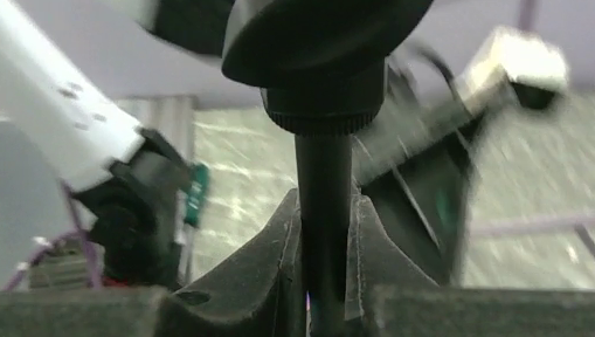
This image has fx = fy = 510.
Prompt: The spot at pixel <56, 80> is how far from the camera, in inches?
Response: In camera coordinates, the spot at pixel <56, 80> has a depth of 16.3in.

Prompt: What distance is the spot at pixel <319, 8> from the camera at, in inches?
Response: The distance between the lens and the spot at pixel <319, 8> is 3.1in.

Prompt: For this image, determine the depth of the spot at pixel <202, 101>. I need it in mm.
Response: The z-distance from the camera to the spot at pixel <202, 101> is 753mm.

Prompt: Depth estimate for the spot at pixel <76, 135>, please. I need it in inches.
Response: The spot at pixel <76, 135> is at a depth of 16.6in.

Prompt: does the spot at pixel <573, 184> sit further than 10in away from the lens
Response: Yes

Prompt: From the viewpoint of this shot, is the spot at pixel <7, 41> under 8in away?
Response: No

